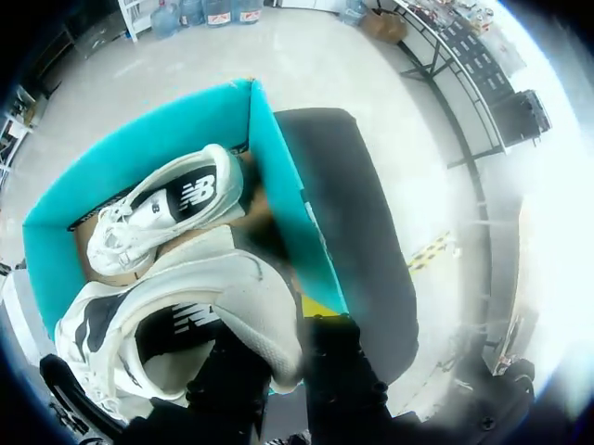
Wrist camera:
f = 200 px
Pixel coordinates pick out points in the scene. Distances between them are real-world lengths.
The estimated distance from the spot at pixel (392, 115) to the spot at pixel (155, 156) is 177.0 centimetres.
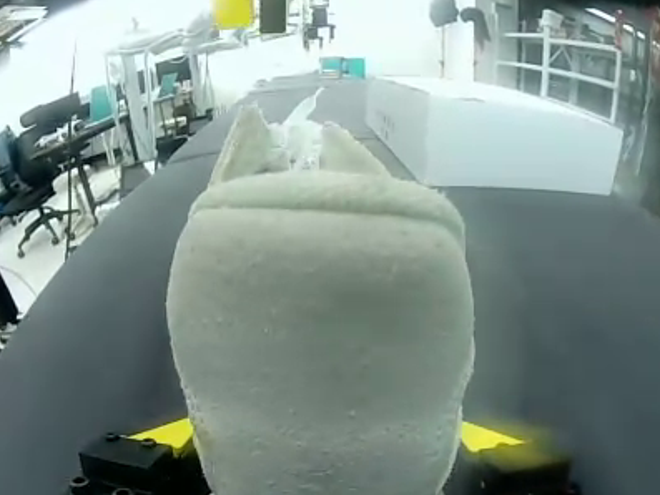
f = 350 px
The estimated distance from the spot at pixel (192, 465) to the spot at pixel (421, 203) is 8.9 centimetres.
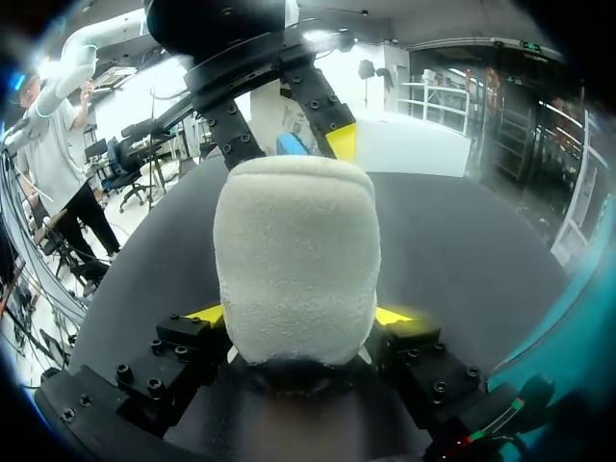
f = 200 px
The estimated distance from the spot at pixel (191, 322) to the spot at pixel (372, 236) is 8.0 centimetres.
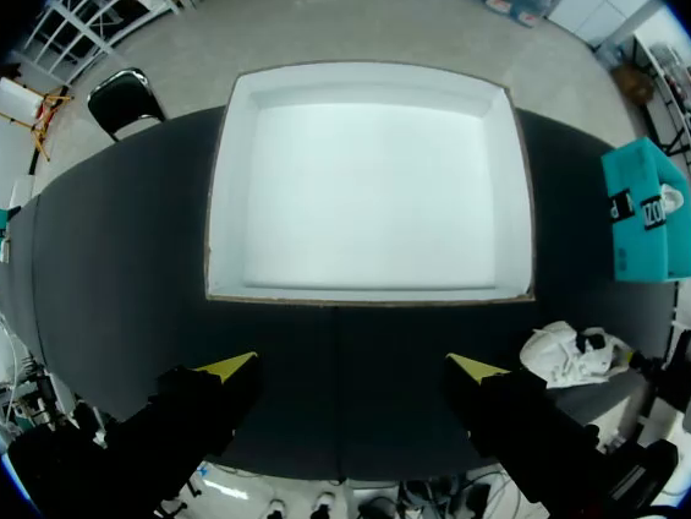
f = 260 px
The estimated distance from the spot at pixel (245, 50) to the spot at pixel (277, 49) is 20.8 centimetres.
